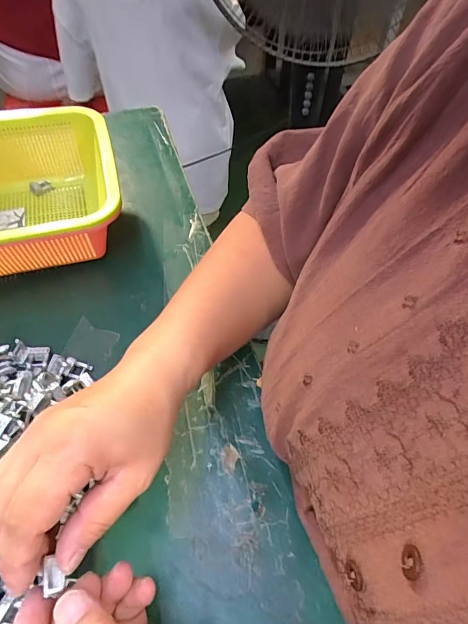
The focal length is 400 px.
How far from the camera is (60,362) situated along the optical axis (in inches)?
13.25

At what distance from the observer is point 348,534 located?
19.0 centimetres

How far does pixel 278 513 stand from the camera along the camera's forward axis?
0.931 ft

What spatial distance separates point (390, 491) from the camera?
0.178m

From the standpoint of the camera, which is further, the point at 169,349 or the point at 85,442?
the point at 169,349

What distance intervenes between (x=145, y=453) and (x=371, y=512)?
0.375 ft

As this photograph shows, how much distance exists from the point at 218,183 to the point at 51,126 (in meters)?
0.614

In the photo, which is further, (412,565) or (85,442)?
(85,442)

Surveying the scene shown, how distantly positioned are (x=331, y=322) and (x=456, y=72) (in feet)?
0.403

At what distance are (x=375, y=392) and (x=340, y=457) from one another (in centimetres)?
3.9

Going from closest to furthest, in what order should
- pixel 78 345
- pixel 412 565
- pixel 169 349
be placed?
pixel 412 565 → pixel 169 349 → pixel 78 345

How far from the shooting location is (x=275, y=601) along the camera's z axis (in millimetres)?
256

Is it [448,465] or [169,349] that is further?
[169,349]

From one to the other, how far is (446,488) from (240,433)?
179 millimetres

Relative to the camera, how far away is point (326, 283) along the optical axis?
225mm

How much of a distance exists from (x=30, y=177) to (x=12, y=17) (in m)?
0.628

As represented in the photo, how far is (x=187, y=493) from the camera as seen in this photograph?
0.960ft

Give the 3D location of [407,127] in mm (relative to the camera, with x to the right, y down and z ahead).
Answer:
(81, -86, 184)

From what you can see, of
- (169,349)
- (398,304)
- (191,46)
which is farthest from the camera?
(191,46)

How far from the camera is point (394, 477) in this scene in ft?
0.585

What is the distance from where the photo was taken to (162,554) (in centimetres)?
27.0

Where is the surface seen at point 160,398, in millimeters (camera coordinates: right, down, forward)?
(-41, 49, 223)

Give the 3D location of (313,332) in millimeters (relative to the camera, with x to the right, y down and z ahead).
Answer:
(44, 11, 221)
